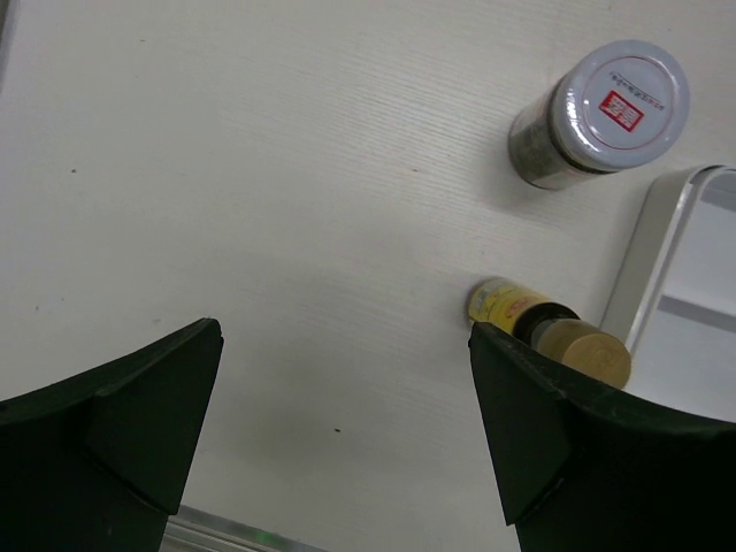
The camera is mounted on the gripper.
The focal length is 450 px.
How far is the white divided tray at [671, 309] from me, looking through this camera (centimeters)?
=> 31.0 centimeters
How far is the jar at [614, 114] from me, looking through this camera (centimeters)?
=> 21.8 centimeters
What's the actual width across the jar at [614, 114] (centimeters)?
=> 5.7 centimeters
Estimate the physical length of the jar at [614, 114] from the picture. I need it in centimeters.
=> 10.1 centimeters
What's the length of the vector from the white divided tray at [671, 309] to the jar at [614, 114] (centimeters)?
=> 16.5 centimeters
